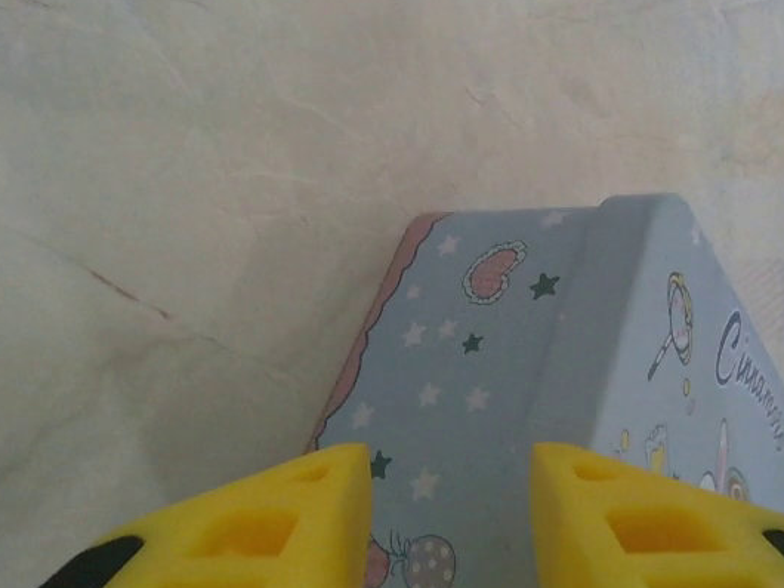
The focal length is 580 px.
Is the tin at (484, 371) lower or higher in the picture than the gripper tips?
higher
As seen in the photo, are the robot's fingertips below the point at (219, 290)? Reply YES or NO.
YES
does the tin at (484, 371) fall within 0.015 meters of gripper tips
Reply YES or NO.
NO
